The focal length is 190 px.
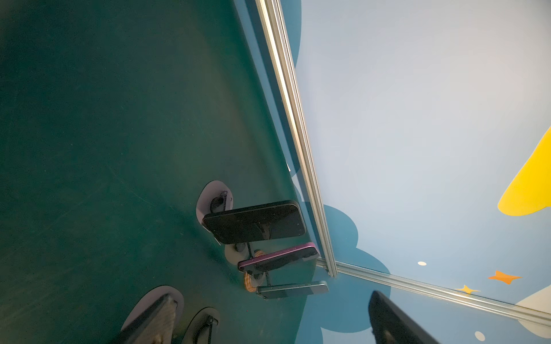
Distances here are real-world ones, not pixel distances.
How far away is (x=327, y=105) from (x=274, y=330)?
0.608m

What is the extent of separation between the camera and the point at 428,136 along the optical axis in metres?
0.393

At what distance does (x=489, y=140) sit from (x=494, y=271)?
0.461 m

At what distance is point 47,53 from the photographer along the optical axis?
16.7cm

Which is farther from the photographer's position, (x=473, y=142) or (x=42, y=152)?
(x=473, y=142)

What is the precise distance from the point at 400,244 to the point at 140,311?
740 millimetres

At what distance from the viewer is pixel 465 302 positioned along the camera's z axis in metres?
0.707

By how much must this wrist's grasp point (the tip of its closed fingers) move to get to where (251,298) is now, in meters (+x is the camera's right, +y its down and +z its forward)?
(-0.047, 0.195, 0.377)

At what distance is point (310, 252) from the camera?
34.2 centimetres

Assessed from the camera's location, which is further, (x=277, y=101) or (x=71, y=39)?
(x=277, y=101)

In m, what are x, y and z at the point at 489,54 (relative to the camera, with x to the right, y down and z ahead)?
(0.319, -0.188, 0.283)

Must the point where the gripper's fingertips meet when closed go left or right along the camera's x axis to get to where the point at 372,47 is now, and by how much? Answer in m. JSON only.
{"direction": "right", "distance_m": 0.175}

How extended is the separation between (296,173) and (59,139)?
0.509 m

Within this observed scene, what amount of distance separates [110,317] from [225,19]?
0.445 meters

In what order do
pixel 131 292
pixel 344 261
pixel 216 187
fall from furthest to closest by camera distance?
pixel 344 261, pixel 216 187, pixel 131 292

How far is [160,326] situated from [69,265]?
19.0 centimetres

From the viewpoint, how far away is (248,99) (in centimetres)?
40.7

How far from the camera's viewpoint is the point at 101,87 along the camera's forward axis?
199 millimetres

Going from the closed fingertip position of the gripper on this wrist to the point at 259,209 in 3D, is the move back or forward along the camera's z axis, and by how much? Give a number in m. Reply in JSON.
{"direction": "forward", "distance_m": 0.165}

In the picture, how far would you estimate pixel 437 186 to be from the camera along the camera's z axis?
1.504 ft

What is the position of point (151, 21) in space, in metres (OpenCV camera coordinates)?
(-0.146, -0.193, 0.235)

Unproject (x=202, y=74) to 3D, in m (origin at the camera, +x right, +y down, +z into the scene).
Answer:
(-0.109, -0.171, 0.305)

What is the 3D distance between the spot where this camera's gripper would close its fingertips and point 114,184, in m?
0.220

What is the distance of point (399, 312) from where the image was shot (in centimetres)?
7.7

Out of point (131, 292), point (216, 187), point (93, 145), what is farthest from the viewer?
point (216, 187)

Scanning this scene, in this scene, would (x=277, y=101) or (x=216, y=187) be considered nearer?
(x=216, y=187)

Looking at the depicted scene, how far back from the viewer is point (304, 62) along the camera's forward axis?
1.271ft
